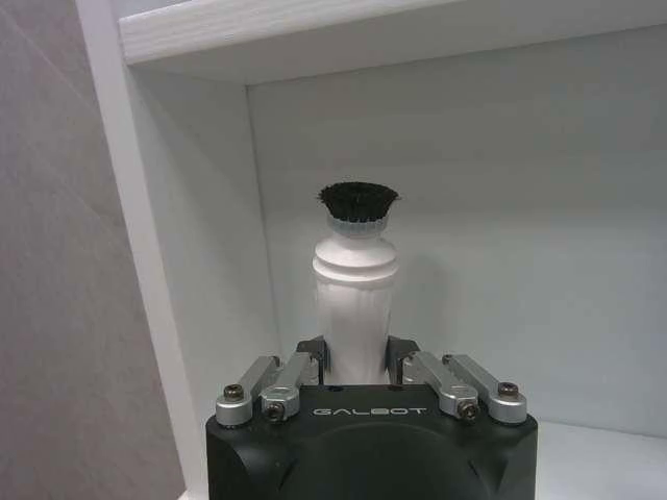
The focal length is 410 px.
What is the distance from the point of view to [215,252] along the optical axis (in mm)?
210

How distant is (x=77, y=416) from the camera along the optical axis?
376 mm

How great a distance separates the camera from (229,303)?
222 millimetres

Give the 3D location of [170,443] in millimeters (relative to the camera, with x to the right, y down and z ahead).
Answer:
(-138, 159, 340)

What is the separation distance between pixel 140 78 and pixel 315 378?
0.470 ft

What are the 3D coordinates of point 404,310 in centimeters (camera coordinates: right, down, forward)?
(4.3, 3.5, 25.4)

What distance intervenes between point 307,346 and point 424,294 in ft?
0.291

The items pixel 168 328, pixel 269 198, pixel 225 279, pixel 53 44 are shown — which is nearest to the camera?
pixel 168 328

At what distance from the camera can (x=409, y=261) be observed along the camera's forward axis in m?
0.244

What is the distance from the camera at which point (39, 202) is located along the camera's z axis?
0.347 meters

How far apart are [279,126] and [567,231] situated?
168 mm

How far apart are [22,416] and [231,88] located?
41.5 centimetres

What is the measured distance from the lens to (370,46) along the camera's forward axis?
17.4 centimetres

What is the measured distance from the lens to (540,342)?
23.1 centimetres

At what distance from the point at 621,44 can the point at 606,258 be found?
101 millimetres

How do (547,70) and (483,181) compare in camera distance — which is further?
(483,181)

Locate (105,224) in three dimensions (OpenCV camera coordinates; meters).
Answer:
(-0.183, -0.024, 0.324)

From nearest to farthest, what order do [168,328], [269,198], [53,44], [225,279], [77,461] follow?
[168,328] < [225,279] < [269,198] < [53,44] < [77,461]

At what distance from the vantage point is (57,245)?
0.344 meters

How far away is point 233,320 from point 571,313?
18.5 centimetres

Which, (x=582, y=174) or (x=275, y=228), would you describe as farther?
(x=275, y=228)

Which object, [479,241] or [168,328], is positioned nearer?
[168,328]

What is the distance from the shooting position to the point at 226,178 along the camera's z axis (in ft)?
0.716
